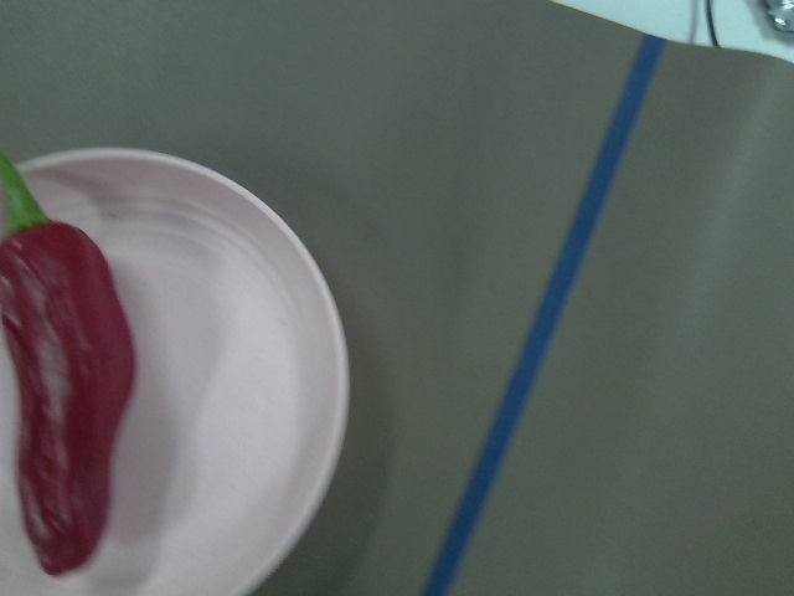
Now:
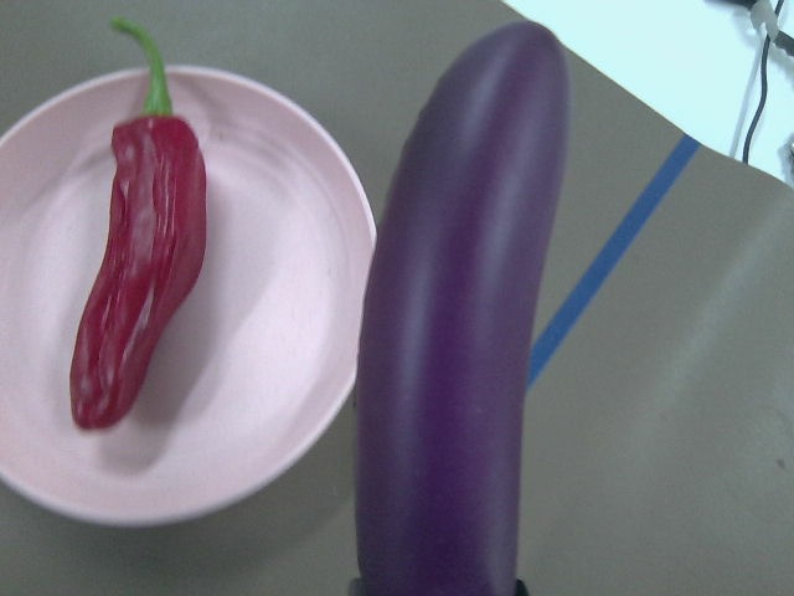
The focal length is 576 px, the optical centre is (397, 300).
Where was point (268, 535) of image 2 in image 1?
out of view
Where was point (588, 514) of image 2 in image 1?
[645, 494]
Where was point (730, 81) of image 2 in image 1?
out of view
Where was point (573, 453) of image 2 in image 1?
[611, 434]
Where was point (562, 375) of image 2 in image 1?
[575, 352]
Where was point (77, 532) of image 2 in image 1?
out of view
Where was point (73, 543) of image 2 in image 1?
out of view
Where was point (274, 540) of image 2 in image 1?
out of view
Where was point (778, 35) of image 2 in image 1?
out of view
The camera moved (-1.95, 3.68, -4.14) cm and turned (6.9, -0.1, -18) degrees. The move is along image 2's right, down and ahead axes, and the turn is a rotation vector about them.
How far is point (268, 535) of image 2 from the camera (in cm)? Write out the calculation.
In image 1: out of view, so can't triangulate
Depth ~ 26.1 cm
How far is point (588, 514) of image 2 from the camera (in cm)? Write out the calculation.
In image 1: (645, 494)
Lens distortion: small
Corrected for the turn = (645, 494) rotated by (-6.9, 0.1, 18) degrees = (573, 647)
Disparity in y = 647 - 514 = 133 px
Pixels from centre = 647 - 300 = 347 px
Depth = (focal length * move down - pixels from centre * move ahead) / disparity = (576 * 3.68 - 347 * (-4.14)) / 133 = (2119.68 - (-1436.58)) / 133 = 3556.26 / 133 = 26.7 cm
